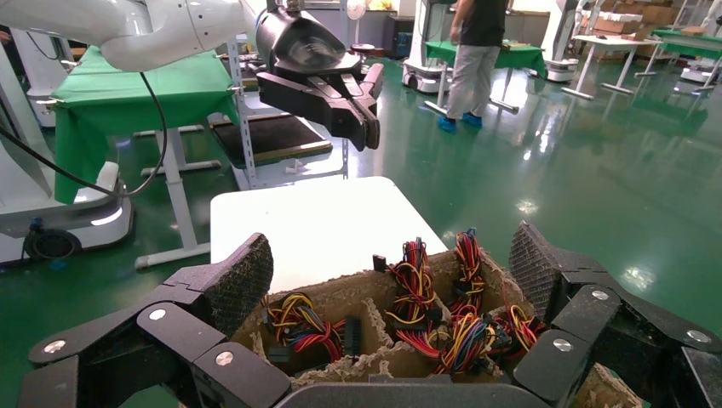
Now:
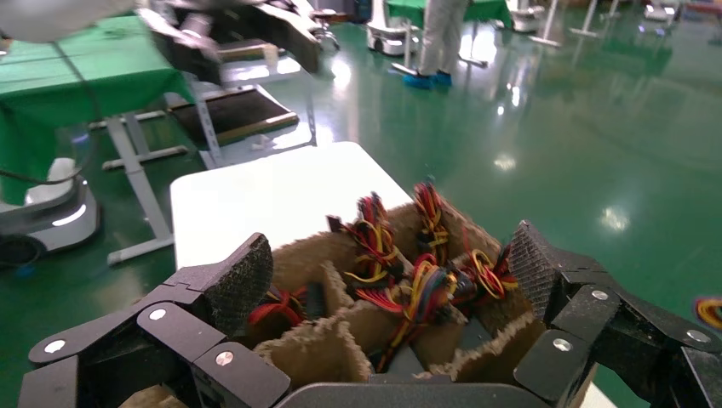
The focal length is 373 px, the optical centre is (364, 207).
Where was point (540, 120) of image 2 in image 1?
[567, 170]
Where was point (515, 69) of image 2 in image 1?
[545, 117]
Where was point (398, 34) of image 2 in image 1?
[433, 73]
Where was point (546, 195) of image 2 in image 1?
[569, 246]
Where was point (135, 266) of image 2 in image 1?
[160, 272]
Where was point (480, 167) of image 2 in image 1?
[502, 210]
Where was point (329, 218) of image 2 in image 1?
[374, 257]
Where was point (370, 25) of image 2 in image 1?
[407, 62]
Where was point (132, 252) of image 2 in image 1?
[159, 258]
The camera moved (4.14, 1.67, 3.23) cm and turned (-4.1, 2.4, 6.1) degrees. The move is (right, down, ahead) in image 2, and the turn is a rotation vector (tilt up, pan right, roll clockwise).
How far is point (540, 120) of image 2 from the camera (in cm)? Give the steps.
Match in image 1: (567, 170)
Lens distortion: small
Corrected for the turn = (567, 170) rotated by (4.1, -2.4, -6.1) degrees = (543, 124)
Disparity in y = 124 - 120 = 4 px, too small to triangulate
Estimated depth ≈ 281.4 cm
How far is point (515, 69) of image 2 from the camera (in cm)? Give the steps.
Match in image 1: (545, 117)
Lens distortion: small
Corrected for the turn = (545, 117) rotated by (4.1, -2.4, -6.1) degrees = (518, 72)
Disparity in x = 518 - 515 = 3 px, too small to triangulate
Estimated depth ≈ 371.1 cm
